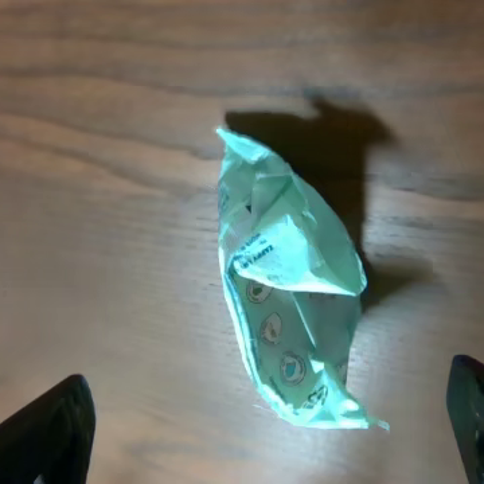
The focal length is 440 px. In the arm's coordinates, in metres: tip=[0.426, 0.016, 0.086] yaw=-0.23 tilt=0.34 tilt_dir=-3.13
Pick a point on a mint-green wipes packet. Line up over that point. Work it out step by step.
Mint-green wipes packet: pixel (289, 260)
Going straight down, the gripper lands at: (306, 286)
Offset right in the image ≈ -0.005 m
Offset up in the image ≈ 0.009 m
Image right, in the arm's axes = (cos(yaw), sin(yaw)) = (cos(-0.23), sin(-0.23)) = (0.974, -0.228)
Image up, in the arm's axes = (-sin(yaw), cos(yaw)) = (0.228, 0.974)
Move = offset right × image right + offset up × image up = -0.005 × (0.974, -0.228) + 0.009 × (0.228, 0.974) = (-0.003, 0.010) m
New position = tip + move = (0.426, 0.016) + (-0.003, 0.010) = (0.423, 0.026) m
Distance to move = √((-0.003)² + 0.010²) = 0.010 m
Lined up to begin with (within 0.02 m)? 0.010 < 0.02, so yes
